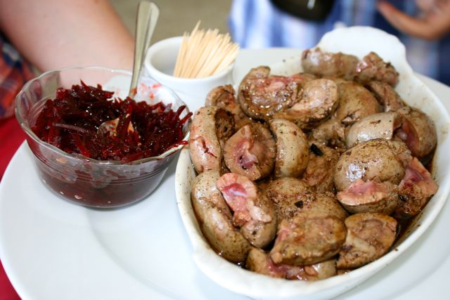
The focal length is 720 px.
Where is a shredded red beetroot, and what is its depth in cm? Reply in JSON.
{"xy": [99, 108], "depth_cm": 49.1}
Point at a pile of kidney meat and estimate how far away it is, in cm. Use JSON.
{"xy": [309, 166], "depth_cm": 45.6}
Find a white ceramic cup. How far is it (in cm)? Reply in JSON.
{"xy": [180, 85], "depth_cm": 52.1}
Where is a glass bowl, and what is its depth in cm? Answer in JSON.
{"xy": [83, 168], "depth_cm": 44.3}
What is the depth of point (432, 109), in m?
0.495
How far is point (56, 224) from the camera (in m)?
0.457
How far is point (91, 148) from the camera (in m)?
0.455
